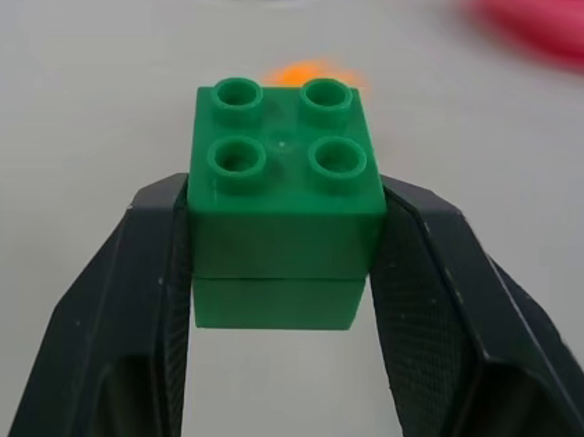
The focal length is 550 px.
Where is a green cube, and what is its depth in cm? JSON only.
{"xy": [281, 205], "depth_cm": 8.4}
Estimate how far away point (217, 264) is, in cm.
9.2
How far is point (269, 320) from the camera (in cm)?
10.4
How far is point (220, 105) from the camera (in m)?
0.094
